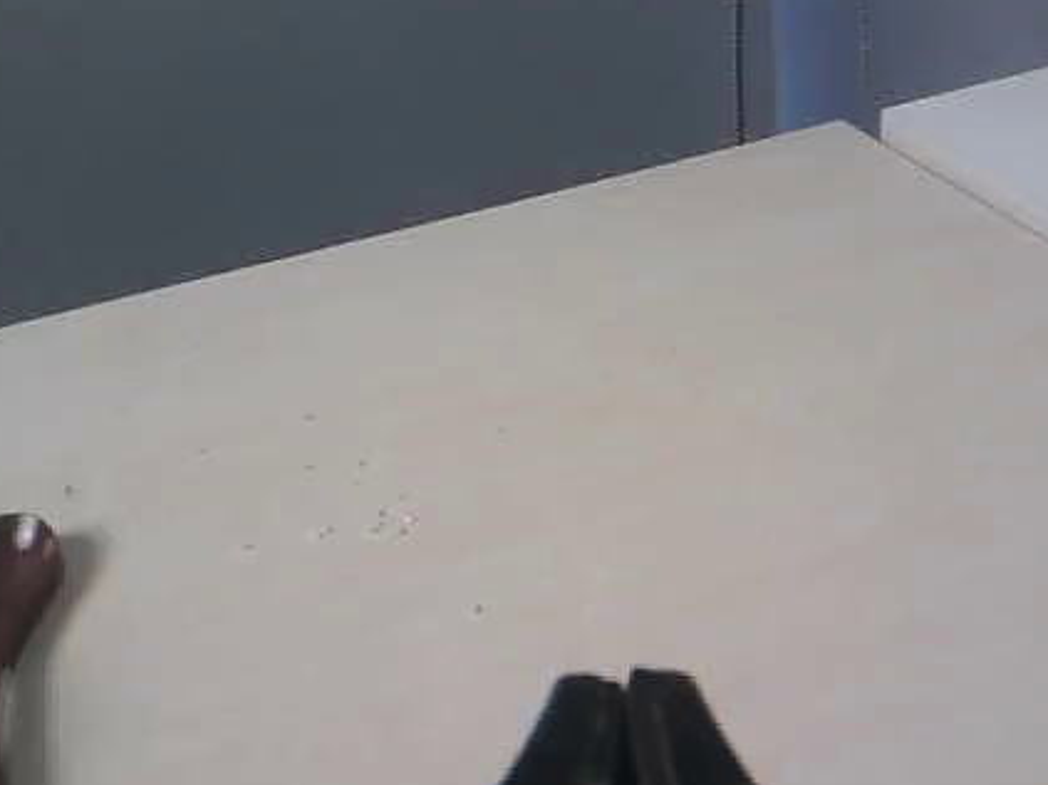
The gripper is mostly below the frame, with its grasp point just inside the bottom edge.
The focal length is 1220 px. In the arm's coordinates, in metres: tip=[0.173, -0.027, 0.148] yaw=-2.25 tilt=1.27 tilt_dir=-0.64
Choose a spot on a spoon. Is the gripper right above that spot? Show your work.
Spoon: at (6, 565)
Going straight down, the gripper lands: below the picture
Error right in the picture ~ -0.244 m
Error up in the picture ~ 0.241 m
Picture right, in the arm's axes = (cos(yaw), sin(yaw)) = (cos(-2.25), sin(-2.25)) = (-0.628, -0.778)
Picture up, in the arm's axes = (-sin(yaw), cos(yaw)) = (0.778, -0.628)
Move = error right * picture right + error up * picture up = -0.244 * (-0.628, -0.778) + 0.241 * (0.778, -0.628) = (0.341, 0.038) m
New position = tip + move = (0.173, -0.027) + (0.341, 0.038) = (0.514, 0.011) m
Length of the move = sqrt(0.341**2 + 0.038**2) = 0.343 m
Lined up (within 0.02 m)? 0.343 >= 0.02, so no
